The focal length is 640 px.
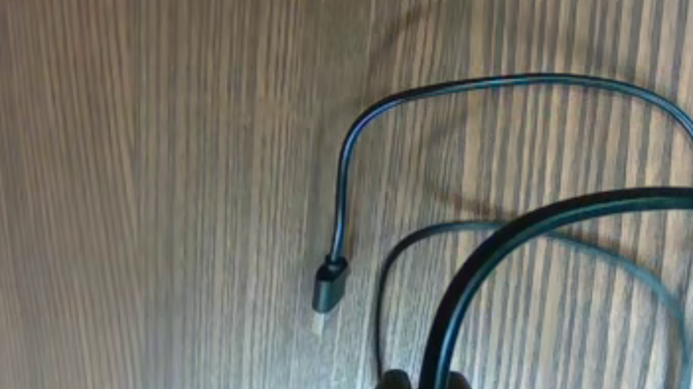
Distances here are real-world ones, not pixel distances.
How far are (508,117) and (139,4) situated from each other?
134mm

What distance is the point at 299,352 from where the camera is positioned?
0.847 feet

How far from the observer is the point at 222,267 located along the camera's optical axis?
0.254 m

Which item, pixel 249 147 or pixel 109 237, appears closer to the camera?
pixel 249 147

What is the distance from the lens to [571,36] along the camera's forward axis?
20.1 cm

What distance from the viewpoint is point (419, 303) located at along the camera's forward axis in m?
0.241

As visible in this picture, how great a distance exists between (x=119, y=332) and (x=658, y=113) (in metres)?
0.222

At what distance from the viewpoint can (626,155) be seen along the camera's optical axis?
20.8 centimetres

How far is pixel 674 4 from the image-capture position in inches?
7.53

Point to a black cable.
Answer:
(652, 198)

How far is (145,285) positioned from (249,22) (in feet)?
0.368

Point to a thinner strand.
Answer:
(512, 83)

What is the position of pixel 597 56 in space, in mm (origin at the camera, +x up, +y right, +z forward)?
(46, 83, 201)

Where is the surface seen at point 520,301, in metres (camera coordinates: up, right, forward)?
(-0.039, 0.064, 0.232)

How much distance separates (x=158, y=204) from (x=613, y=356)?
7.06 inches

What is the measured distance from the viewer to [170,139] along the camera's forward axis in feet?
0.799

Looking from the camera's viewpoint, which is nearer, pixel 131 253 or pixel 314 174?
pixel 314 174

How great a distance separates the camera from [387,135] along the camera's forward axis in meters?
0.225

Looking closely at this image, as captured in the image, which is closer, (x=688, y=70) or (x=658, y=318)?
(x=688, y=70)

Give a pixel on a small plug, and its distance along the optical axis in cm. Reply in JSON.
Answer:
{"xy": [326, 287], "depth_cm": 24.3}
